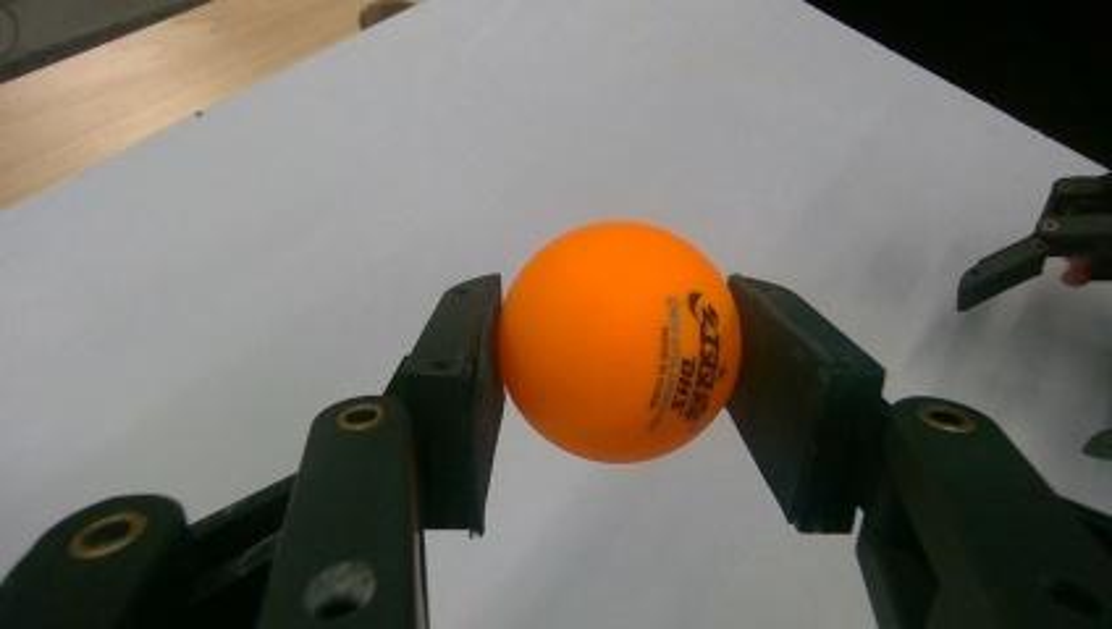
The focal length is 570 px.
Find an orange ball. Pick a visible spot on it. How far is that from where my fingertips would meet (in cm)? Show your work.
Where the fingertips would meet: pixel (607, 324), depth ≈ 11.2 cm
Orange ball: pixel (620, 342), depth ≈ 8.1 cm
Forward = object depth - fingertip depth = 8.1 - 11.2 = -3.1 cm
Right of the fingertips ≈ -0.1 cm
Down from the fingertips ≈ 0.2 cm
Total distance = sqrt(forward^2 + right^2 + down^2) = sqrt((-3.1)^2 + (-0.1)^2 + 0.2^2) = 3.1 cm
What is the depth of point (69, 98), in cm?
31.1
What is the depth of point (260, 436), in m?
0.22
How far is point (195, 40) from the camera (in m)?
0.35
